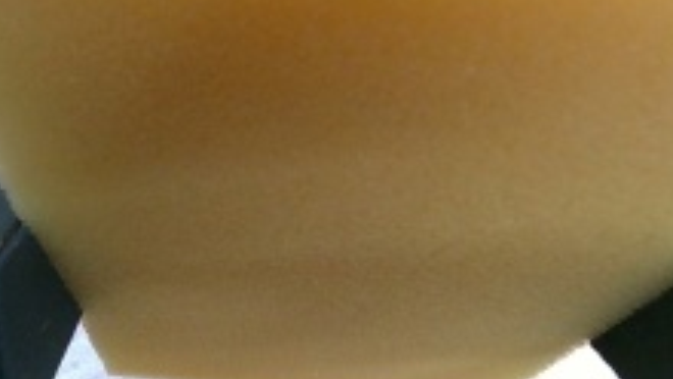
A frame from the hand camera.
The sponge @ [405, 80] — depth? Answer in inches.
Depth: 1.5 inches.

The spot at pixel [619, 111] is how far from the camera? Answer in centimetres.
Close to 4.1 centimetres.

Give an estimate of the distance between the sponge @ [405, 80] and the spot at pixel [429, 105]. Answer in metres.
Around 0.003 metres.

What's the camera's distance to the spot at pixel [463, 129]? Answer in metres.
Around 0.043 metres.

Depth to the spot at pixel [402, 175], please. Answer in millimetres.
Roughly 48 millimetres from the viewpoint.

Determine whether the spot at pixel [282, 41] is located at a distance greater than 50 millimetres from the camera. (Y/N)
N

